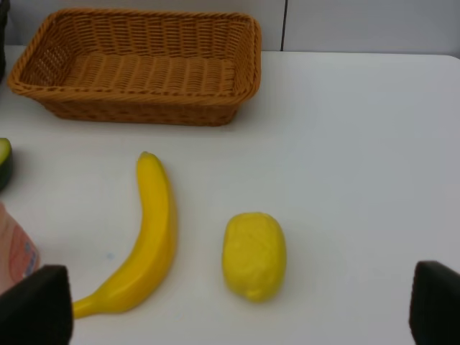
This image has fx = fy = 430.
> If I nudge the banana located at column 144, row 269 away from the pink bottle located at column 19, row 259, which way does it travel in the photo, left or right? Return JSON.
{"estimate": "right"}
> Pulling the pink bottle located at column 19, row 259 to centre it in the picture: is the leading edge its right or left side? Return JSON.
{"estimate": "right"}
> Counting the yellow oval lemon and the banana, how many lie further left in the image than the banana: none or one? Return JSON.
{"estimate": "none"}
